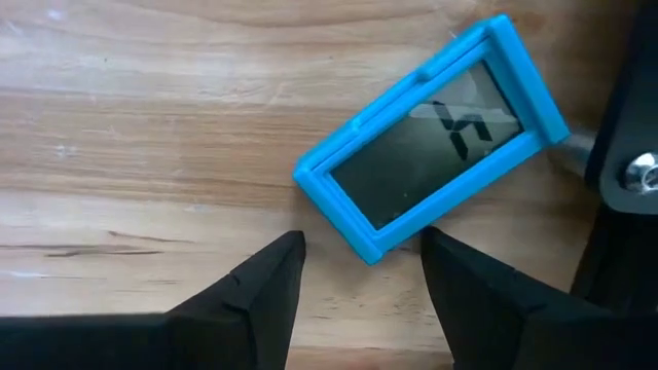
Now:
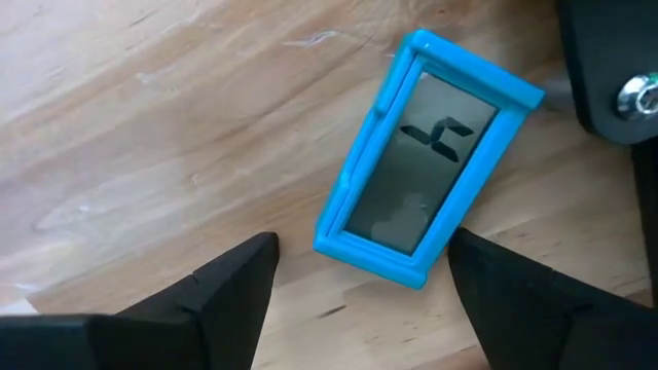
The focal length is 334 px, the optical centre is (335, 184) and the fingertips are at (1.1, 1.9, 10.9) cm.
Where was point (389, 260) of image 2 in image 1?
[356, 222]
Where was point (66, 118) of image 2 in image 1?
out of view
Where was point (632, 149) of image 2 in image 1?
[592, 229]
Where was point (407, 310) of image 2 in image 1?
[337, 287]
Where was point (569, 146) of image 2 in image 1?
[546, 200]
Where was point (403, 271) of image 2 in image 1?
[364, 240]
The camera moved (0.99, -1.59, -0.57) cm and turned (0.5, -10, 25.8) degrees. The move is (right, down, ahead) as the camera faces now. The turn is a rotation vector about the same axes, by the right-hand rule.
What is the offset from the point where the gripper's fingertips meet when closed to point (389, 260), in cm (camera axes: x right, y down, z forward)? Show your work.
In image 1: (356, 222)
Lens distortion: small
With the camera's turn undone = (356, 222) rotated by (-0.5, 10, -25.8) degrees = (430, 200)
Shift in y = 200 - 260 = -60 px
Pixels from centre = 200 - 184 = 16 px
Depth = (focal length · move down - pixels from centre · move ahead) / shift = (334 · (-1.59) - 16 · (-0.57)) / (-60) = (-531.06 - (-9.12)) / (-60) = -521.94 / (-60) = 8.7 cm
Right of the camera = (x - centre x) · depth / focal length = (389 - 335) · 8.7 / 334 = 1.4 cm
Down from the camera = (y - centre y) · depth / focal length = (260 - 184) · 8.7 / 334 = 2.0 cm
Offset = (right, down, depth) - fingertips = (1.4, 2.0, 8.7) - (1.1, 1.9, 10.9) = (0.3, 0.1, -2.2) cm
Would the fingertips close on that exact spot? yes
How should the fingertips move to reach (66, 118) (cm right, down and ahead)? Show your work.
In image 1: out of view, so can't triangulate
Estimated depth ≈ 9.4 cm
Right of the camera = (x - centre x) · depth / focal length = (66 - 335) · 9.4 / 334 = -7.6 cm
Down from the camera = (y - centre y) · depth / focal length = (118 - 184) · 9.4 / 334 = -1.9 cm
Offset = (right, down, depth) - fingertips = (-7.6, -1.9, 9.4) - (1.1, 1.9, 10.9) = (-8.7, -3.8, -1.5) cm
Would the fingertips close on that exact spot? no
